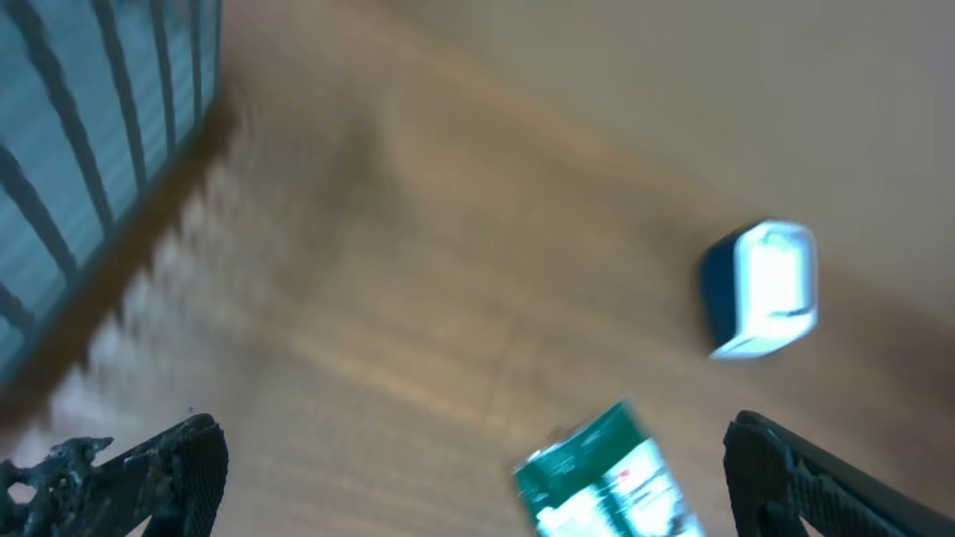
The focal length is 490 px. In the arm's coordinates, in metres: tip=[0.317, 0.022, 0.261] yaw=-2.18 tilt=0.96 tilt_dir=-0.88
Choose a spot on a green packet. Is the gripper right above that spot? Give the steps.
Green packet: pixel (599, 490)
Where the gripper would land: (332, 483)
Error right in the picture ~ 0.212 m
Error up in the picture ~ -0.001 m
Picture right, in the arm's axes = (cos(yaw), sin(yaw)) = (cos(-2.18), sin(-2.18)) = (-0.572, -0.820)
Picture up, in the arm's axes = (-sin(yaw), cos(yaw)) = (0.820, -0.572)
Move = error right * picture right + error up * picture up = 0.212 * (-0.572, -0.820) + (-0.001) * (0.820, -0.572) = (-0.122, -0.173) m
New position = tip + move = (0.317, 0.022) + (-0.122, -0.173) = (0.195, -0.151) m
Length of the move = sqrt((-0.122)**2 + (-0.173)**2) = 0.212 m
Lined up (within 0.02 m)? 0.212 >= 0.02, so no
